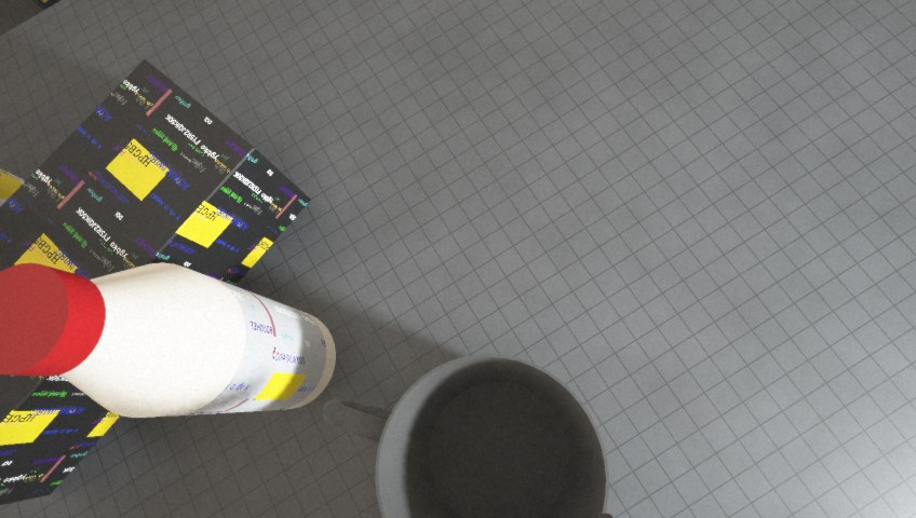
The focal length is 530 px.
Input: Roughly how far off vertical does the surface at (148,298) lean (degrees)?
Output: 24
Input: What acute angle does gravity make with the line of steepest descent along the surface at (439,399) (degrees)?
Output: 10
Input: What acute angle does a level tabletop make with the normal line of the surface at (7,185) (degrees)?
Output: 2
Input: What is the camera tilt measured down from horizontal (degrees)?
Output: 74
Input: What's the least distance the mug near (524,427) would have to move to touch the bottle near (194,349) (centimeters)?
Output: 1.9
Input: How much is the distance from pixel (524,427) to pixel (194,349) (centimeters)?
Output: 16.8
